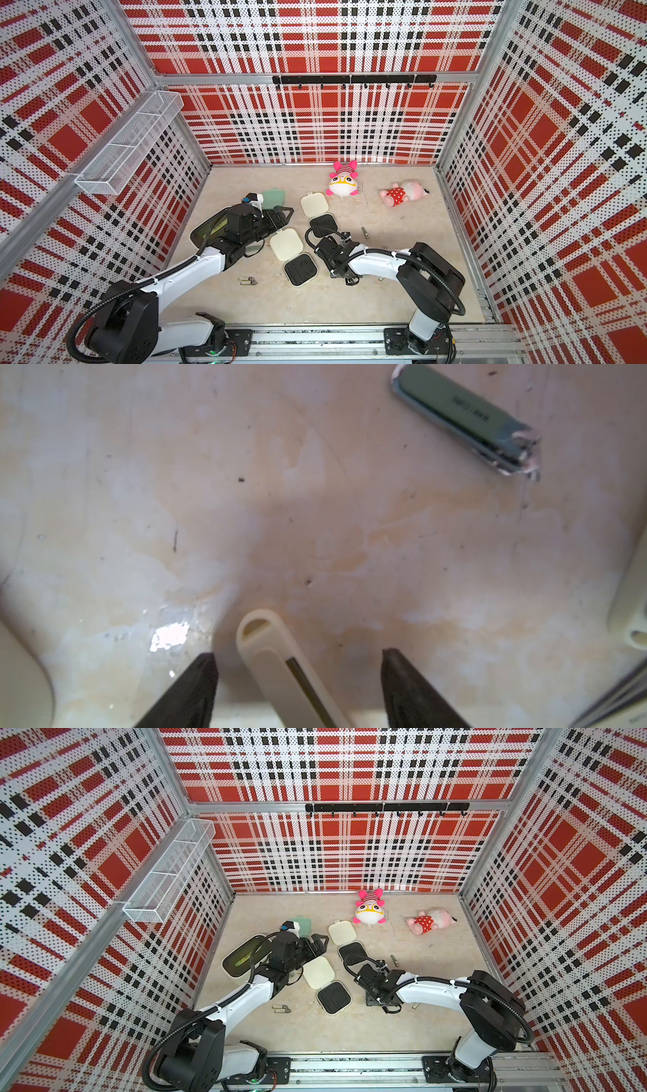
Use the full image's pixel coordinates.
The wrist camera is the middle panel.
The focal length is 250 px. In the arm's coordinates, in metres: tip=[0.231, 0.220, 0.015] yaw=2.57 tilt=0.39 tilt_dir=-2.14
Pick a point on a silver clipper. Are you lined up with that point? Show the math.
Silver clipper: at (454, 415)
Going straight down, the gripper lands at: (295, 672)
Error right in the picture ≈ 0.057 m
Error up in the picture ≈ 0.089 m
Picture right, in the arm's axes = (cos(yaw), sin(yaw)) = (cos(2.57), sin(2.57)) = (-0.841, 0.541)
Picture up, in the arm's axes = (-sin(yaw), cos(yaw)) = (-0.541, -0.841)
Move = error right × picture right + error up × picture up = 0.057 × (-0.841, 0.541) + 0.089 × (-0.541, -0.841) = (-0.096, -0.044) m
New position = tip + move = (0.231, 0.220) + (-0.096, -0.044) = (0.135, 0.176) m
Distance to move = √((-0.096)² + (-0.044)²) = 0.106 m
Lined up (within 0.02 m)? 0.106 ≥ 0.02, so no
